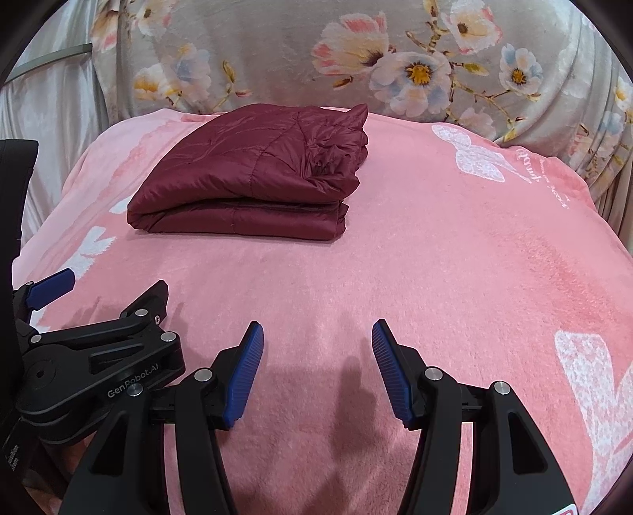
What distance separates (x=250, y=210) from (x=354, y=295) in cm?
11.7

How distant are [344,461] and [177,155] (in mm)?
331

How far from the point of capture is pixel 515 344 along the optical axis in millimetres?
136

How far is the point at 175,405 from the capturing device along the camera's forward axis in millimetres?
56

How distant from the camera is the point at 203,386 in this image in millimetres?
67

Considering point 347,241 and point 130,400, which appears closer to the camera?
point 130,400

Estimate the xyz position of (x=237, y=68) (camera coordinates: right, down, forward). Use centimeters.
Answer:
(-20.4, -49.6, 44.6)

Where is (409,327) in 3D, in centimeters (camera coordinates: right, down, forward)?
(6.2, 4.2, 15.6)

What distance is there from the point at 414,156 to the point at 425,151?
0.046 metres

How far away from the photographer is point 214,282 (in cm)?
18.4

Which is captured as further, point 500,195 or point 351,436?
point 500,195

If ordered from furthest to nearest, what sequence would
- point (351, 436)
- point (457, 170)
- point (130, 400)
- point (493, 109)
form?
1. point (493, 109)
2. point (457, 170)
3. point (351, 436)
4. point (130, 400)

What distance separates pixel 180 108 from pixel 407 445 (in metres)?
0.845

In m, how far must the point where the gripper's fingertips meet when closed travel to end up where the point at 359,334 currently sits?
0.037

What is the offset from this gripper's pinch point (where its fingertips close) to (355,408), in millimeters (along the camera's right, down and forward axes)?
(19, 43, -10)

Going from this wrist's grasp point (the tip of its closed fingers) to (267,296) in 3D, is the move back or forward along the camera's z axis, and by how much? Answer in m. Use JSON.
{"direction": "forward", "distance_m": 0.046}

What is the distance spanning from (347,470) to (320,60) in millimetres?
671

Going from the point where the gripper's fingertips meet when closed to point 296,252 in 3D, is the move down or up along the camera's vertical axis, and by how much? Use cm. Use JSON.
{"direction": "up", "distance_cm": 4.7}

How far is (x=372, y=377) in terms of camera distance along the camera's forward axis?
0.132 metres

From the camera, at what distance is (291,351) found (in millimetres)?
145

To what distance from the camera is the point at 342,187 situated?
196 millimetres

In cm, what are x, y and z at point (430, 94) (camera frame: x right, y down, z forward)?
(29.0, -44.0, 46.8)

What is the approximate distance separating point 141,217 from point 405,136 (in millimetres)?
483

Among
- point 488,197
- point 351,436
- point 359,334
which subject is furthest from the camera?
point 488,197

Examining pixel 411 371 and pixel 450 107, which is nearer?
pixel 411 371

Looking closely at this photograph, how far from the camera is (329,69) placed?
0.447 m

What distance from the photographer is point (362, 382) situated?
0.427ft
